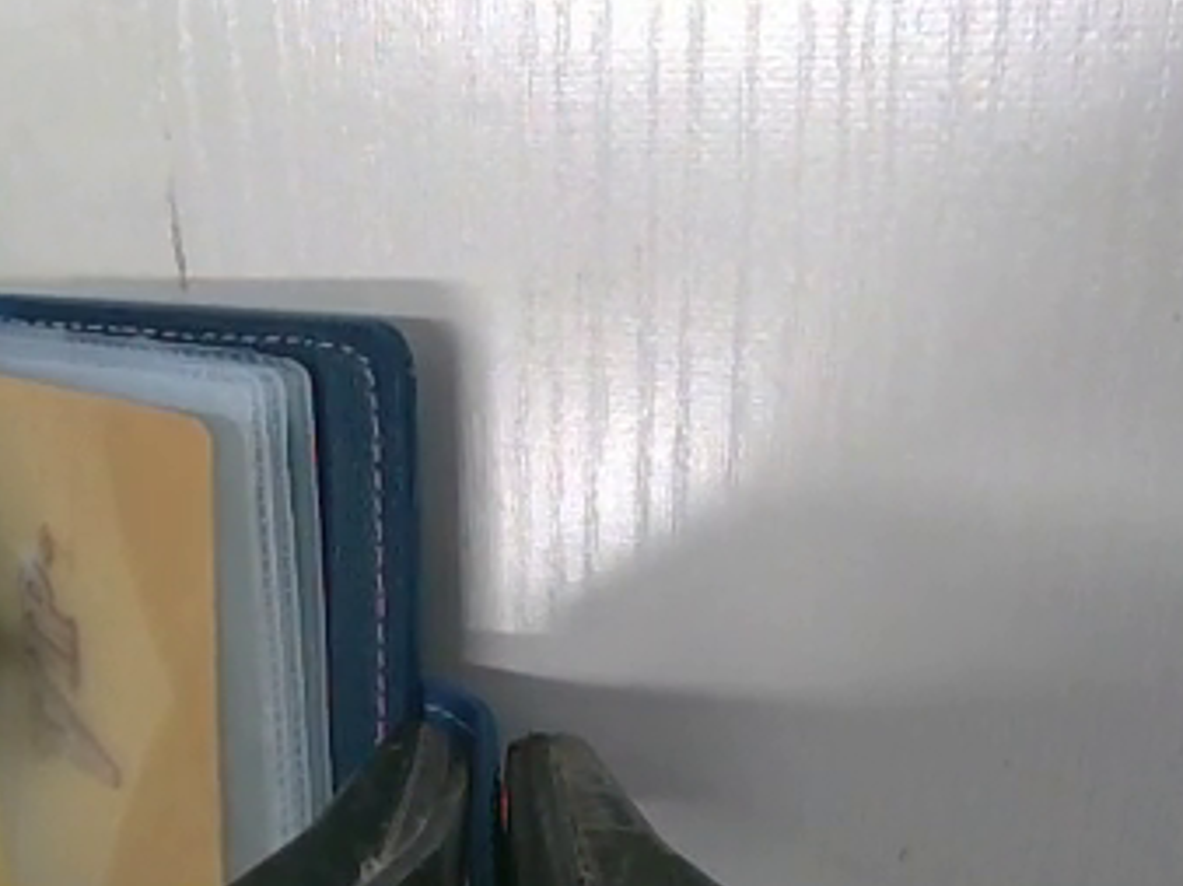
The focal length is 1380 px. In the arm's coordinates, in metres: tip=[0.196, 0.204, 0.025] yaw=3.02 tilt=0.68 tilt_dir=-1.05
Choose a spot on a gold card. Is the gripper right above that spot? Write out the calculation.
Gold card: at (50, 499)
Where the gripper would land: (513, 736)
Offset right in the picture ≈ -0.057 m
Offset up in the picture ≈ 0.022 m
Picture right, in the arm's axes = (cos(yaw), sin(yaw)) = (cos(3.02), sin(3.02)) = (-0.993, 0.121)
Picture up, in the arm's axes = (-sin(yaw), cos(yaw)) = (-0.121, -0.993)
Move = offset right × picture right + offset up × picture up = -0.057 × (-0.993, 0.121) + 0.022 × (-0.121, -0.993) = (0.054, -0.029) m
Target = tip + move = (0.196, 0.204) + (0.054, -0.029) = (0.250, 0.175) m
Distance to move = √(0.054² + (-0.029)²) = 0.061 m
Lined up (within 0.02 m)? 0.061 ≥ 0.02, so no
